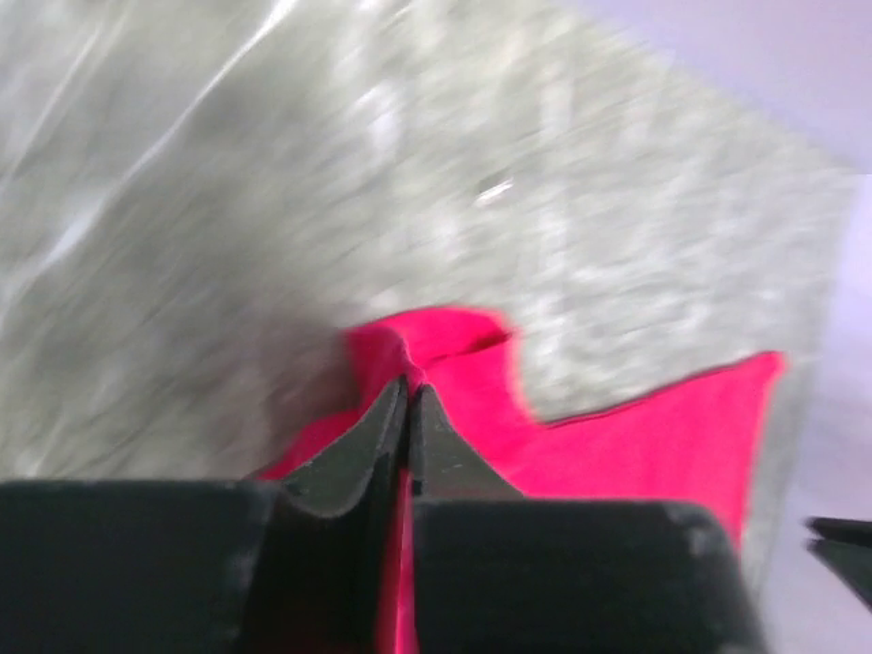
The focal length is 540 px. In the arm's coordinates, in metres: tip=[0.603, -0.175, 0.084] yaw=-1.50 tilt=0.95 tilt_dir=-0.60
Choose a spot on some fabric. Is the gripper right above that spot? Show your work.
Fabric: pixel (676, 443)
Spot straight below the gripper: (307, 352)
Error right in the image ~ 0.309 m
Error up in the image ~ -0.116 m
Image right, in the arm's axes = (cos(yaw), sin(yaw)) = (cos(-1.50), sin(-1.50)) = (0.071, -0.997)
Image up, in the arm's axes = (-sin(yaw), cos(yaw)) = (0.997, 0.071)
Move = error right * image right + error up * image up = 0.309 * (0.071, -0.997) + (-0.116) * (0.997, 0.071) = (-0.094, -0.316) m
Target = tip + move = (0.603, -0.175) + (-0.094, -0.316) = (0.509, -0.491) m
Distance to move = sqrt((-0.094)**2 + (-0.316)**2) = 0.330 m
Lined up (within 0.02 m)? 0.330 >= 0.02, so no
